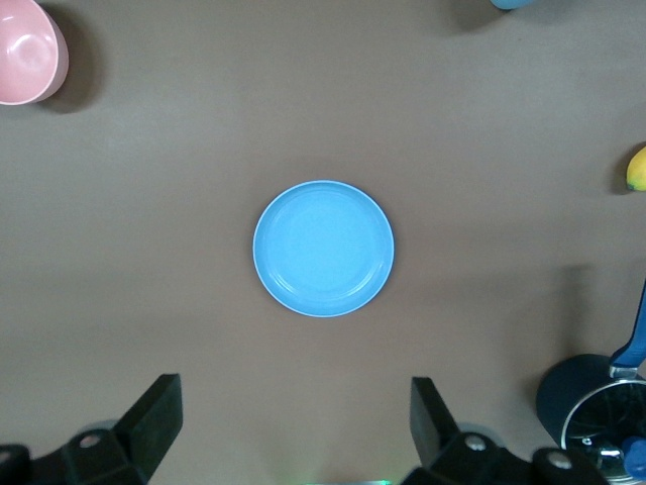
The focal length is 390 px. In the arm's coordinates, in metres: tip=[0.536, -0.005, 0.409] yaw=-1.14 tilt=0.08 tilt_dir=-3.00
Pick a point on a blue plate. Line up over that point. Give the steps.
Blue plate: at (324, 245)
Going straight down, the gripper lands at: (321, 230)
Offset right in the picture ≈ 0.003 m
Offset up in the picture ≈ -0.021 m
Picture right, in the arm's axes = (cos(yaw), sin(yaw)) = (cos(-1.14), sin(-1.14)) = (0.418, -0.909)
Picture up, in the arm's axes = (-sin(yaw), cos(yaw)) = (0.909, 0.418)
Move = offset right × picture right + offset up × picture up = 0.003 × (0.418, -0.909) + (-0.021) × (0.909, 0.418) = (-0.018, -0.012) m
Goal = tip + move = (0.536, -0.005) + (-0.018, -0.012) = (0.518, -0.017) m
Length of the move = √((-0.018)² + (-0.012)²) = 0.022 m
Lined up before the move (within 0.02 m)? 0.022 ≥ 0.02, so no
